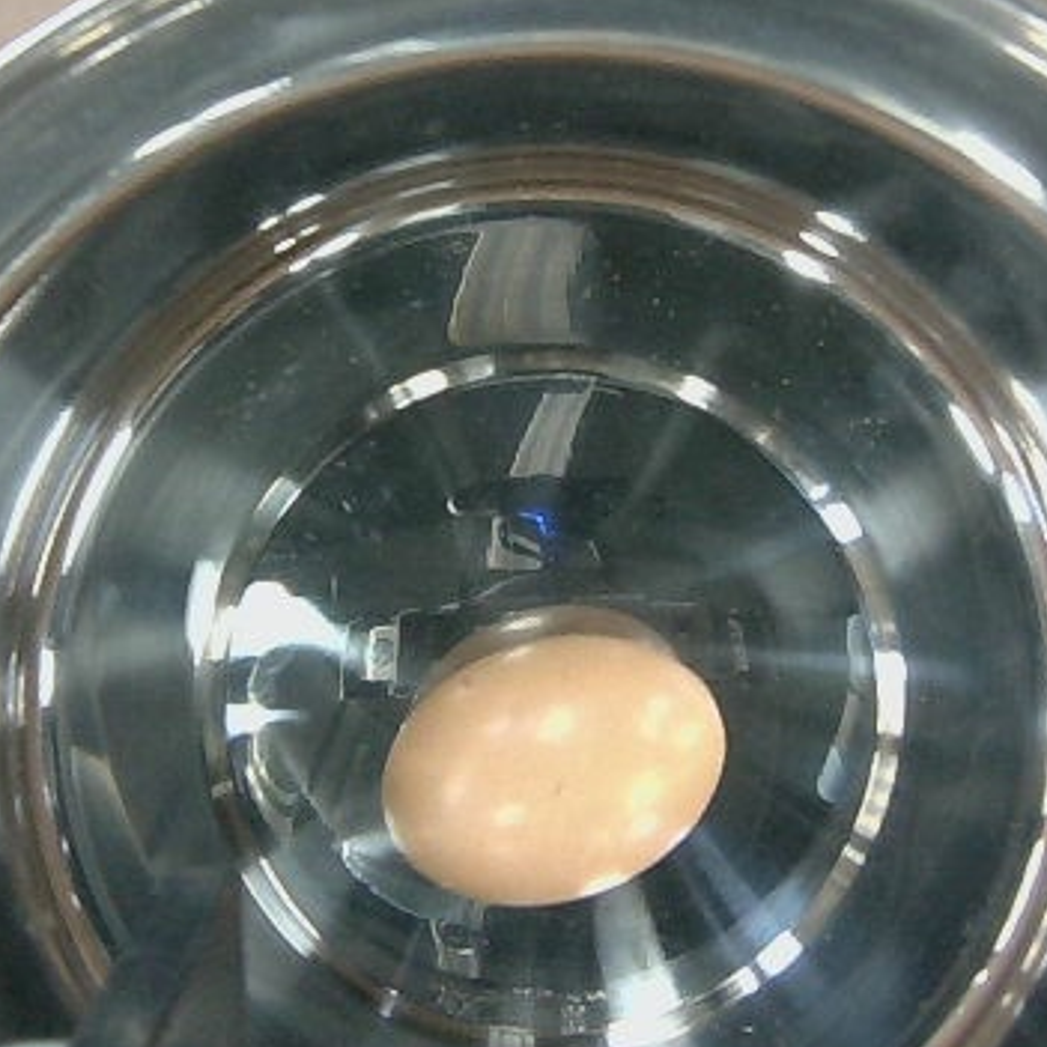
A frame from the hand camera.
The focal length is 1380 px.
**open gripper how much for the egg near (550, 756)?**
6.1 cm

